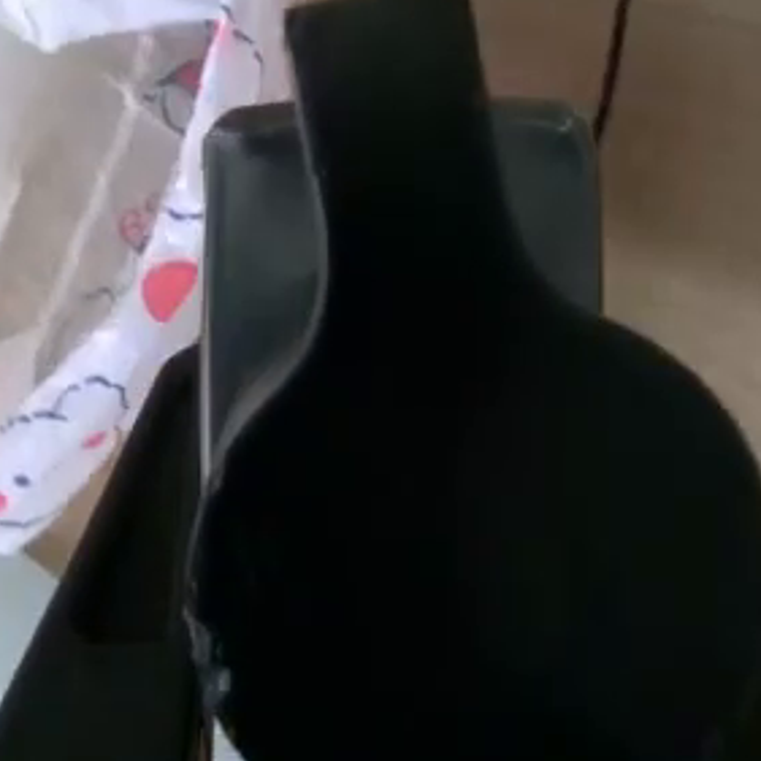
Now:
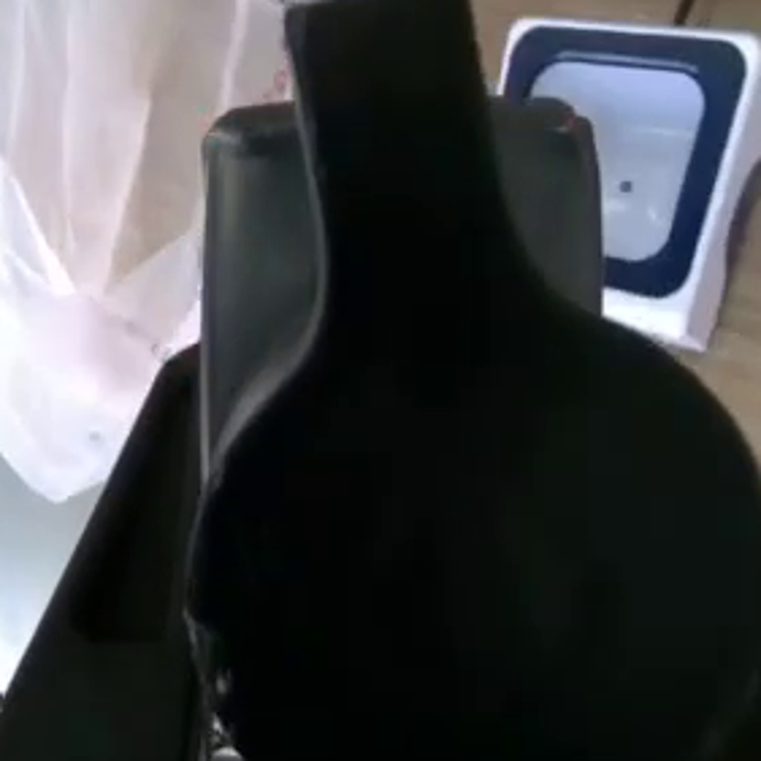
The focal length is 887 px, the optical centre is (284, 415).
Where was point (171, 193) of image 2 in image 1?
[24, 284]
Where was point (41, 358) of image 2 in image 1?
out of view
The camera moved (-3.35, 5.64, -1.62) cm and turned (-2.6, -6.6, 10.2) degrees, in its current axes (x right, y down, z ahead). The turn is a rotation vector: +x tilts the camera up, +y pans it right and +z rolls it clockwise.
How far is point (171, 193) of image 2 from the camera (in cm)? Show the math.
In image 1: (24, 284)
Lens distortion: small
Without the rotation = (24, 284) rotated by (2.6, 6.6, -10.2) degrees = (108, 285)
Parallax in y = 285 - 193 = 92 px
Pixels from centre = 285 - 415 = -130 px
Depth = (focal length * move down - pixels from centre * move ahead) / parallax = (887 * 5.64 - (-130) * (-1.62)) / 92 = (5002.68 - 210.6) / 92 = 4792.08 / 92 = 52.1 cm
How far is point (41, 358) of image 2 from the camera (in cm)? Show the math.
In image 1: out of view, so can't triangulate
Depth by eye: about 42.7 cm
